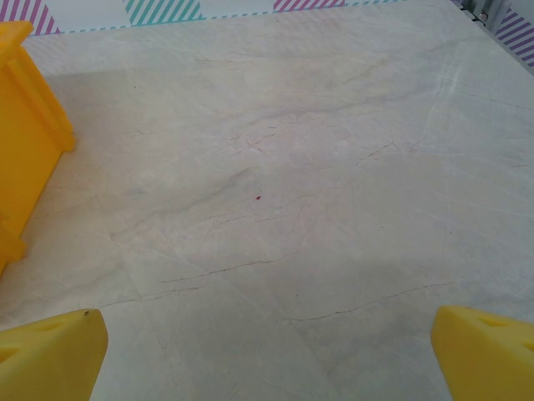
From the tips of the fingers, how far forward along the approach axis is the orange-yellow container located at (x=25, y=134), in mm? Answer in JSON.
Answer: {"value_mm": 121}
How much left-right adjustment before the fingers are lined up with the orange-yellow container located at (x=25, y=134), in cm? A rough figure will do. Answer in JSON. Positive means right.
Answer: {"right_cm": -14}
